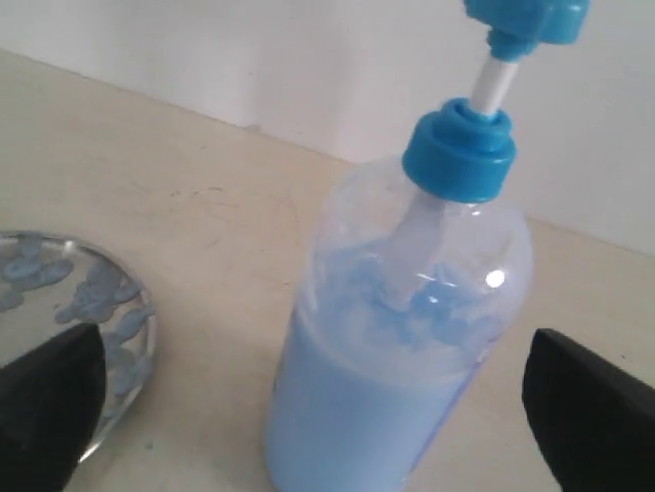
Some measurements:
### Relative to the gripper, how far over to the left or right is the bottle at pixel (399, 302) (mm)?
right 25 millimetres

### Determine if the end effector, advanced 60 millimetres along its pointing direction, would still be short of the bottle at pixel (399, 302). Yes or no?
no

